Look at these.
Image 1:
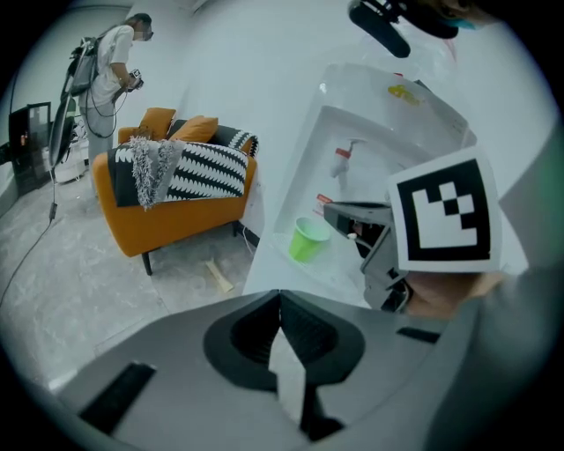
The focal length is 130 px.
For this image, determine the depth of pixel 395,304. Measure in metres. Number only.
0.10
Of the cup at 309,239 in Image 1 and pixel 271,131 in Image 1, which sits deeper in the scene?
pixel 271,131 in Image 1
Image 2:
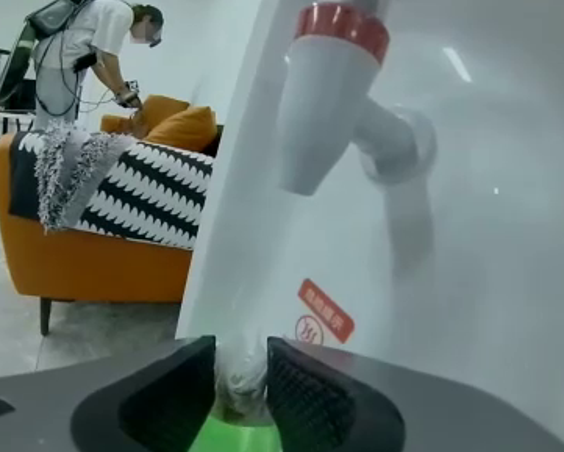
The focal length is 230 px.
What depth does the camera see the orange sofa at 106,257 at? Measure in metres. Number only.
0.42
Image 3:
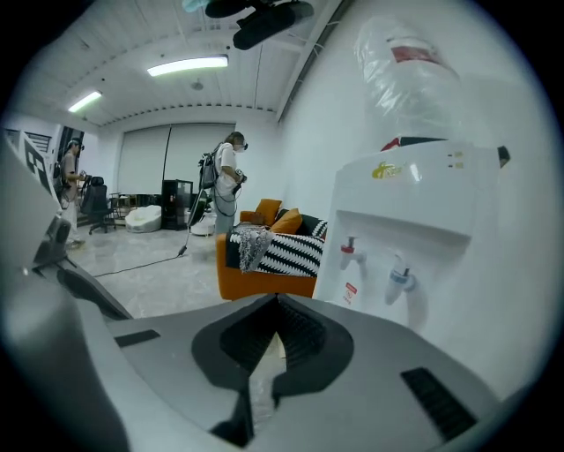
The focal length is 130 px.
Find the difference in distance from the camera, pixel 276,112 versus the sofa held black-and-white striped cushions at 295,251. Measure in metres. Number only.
1.70
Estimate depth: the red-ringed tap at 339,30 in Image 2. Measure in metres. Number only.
0.04
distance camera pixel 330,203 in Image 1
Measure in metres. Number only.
0.17
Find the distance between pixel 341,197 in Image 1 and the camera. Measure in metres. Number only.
0.25
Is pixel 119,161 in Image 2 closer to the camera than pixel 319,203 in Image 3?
Yep.
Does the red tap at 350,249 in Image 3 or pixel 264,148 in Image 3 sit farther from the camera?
pixel 264,148 in Image 3
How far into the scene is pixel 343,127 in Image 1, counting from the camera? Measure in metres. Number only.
0.19
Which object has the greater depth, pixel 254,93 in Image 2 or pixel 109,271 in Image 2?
pixel 109,271 in Image 2
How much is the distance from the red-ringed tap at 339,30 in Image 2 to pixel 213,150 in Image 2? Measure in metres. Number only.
0.74
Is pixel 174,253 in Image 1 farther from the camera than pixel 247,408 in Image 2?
Yep.
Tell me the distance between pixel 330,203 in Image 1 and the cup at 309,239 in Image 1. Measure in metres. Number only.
0.10
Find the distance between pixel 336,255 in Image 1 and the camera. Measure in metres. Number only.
0.28
